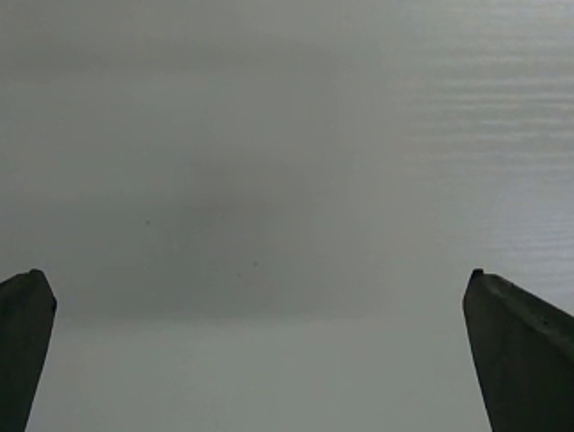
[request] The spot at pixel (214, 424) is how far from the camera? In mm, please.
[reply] 273 millimetres
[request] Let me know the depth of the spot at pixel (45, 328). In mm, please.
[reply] 150 millimetres
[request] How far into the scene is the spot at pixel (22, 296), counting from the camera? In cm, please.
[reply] 13.6 centimetres
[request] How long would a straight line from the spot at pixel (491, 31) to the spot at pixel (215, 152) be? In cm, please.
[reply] 9.7 centimetres
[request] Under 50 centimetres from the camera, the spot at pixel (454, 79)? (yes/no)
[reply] yes
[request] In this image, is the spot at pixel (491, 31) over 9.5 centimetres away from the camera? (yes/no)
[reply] yes
